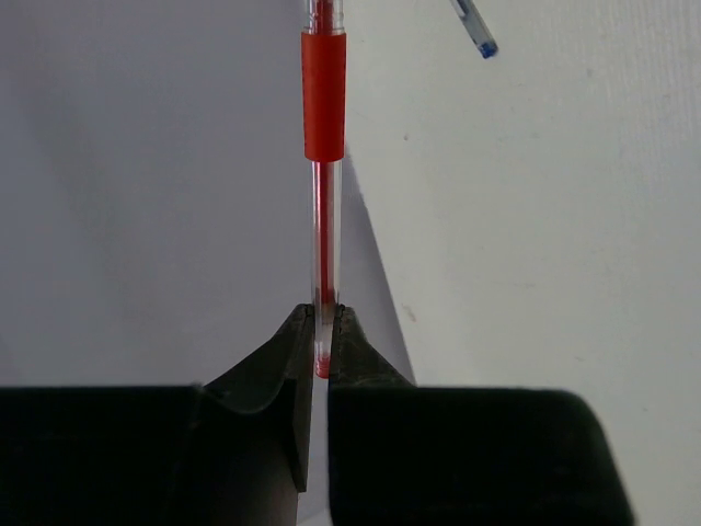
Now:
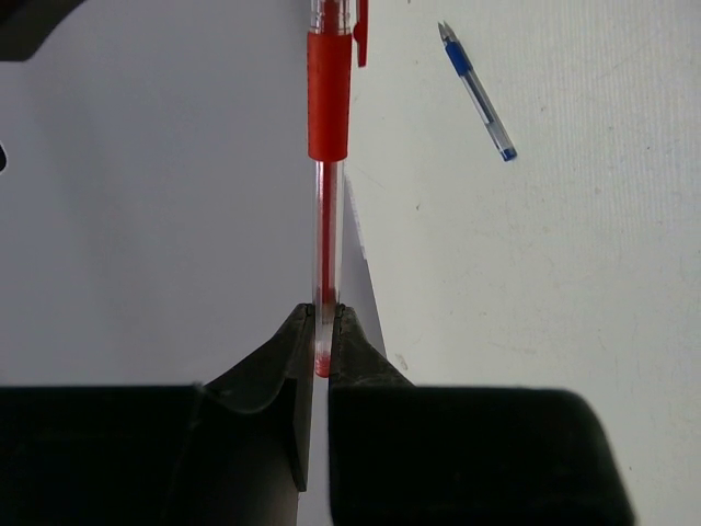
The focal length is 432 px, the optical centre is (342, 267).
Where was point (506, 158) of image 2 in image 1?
[486, 54]
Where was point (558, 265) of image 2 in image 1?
[552, 178]
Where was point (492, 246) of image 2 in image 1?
[482, 167]
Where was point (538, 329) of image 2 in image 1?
[537, 258]
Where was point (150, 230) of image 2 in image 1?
[134, 190]
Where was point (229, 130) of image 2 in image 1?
[207, 77]
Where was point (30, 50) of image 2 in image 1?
moved
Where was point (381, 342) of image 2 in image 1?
[388, 295]
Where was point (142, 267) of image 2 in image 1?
[130, 229]
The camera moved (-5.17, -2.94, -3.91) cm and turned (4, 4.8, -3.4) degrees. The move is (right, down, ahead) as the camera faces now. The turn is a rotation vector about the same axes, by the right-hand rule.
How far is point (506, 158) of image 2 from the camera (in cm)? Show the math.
Match in image 1: (486, 54)
Lens distortion: small
Without the rotation = (486, 54) rotated by (-4, -4.8, 3.4) degrees = (454, 102)
Shift in y = 102 - 158 = -56 px
Pixels from centre = 102 - 267 = -165 px
Depth = (focal length * move down - pixels from centre * move ahead) / shift = (432 * (-2.94) - (-165) * (-3.91)) / (-56) = (-1270.08 - 645.15) / (-56) = -1915.23 / (-56) = 34.2 cm
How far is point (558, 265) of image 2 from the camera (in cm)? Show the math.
Match in image 1: (552, 178)
Lens distortion: small
Without the rotation = (552, 178) rotated by (-4, -4.8, 3.4) degrees = (511, 223)
Shift in x = 511 - 558 = -47 px
Pixels from centre = 511 - 342 = 169 px
Depth = (focal length * move right - pixels from centre * move ahead) / shift = (432 * (-5.17) - 169 * (-3.91)) / (-47) = (-2233.44 - (-660.79)) / (-47) = -1572.65 / (-47) = 33.5 cm
